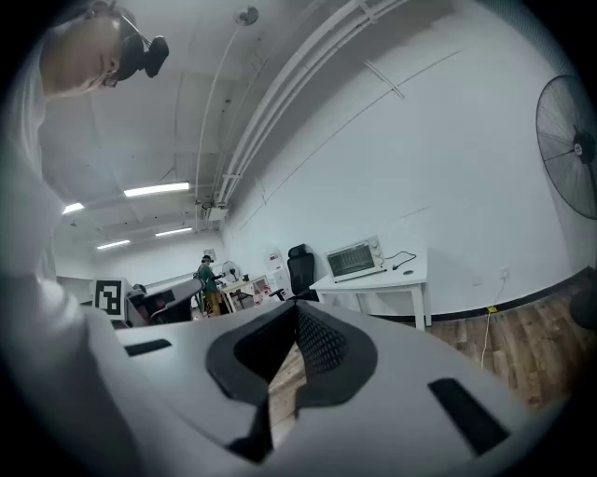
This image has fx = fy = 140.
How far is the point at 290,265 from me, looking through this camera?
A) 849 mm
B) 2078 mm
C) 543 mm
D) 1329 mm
B) 2078 mm
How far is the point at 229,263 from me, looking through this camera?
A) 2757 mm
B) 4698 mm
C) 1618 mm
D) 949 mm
B) 4698 mm
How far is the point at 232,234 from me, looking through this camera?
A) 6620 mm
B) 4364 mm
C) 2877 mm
B) 4364 mm
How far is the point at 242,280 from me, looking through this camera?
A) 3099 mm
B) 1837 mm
A) 3099 mm
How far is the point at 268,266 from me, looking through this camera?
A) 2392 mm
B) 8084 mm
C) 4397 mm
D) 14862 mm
A) 2392 mm
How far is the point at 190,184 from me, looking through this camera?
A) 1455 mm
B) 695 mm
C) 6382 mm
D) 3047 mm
D) 3047 mm
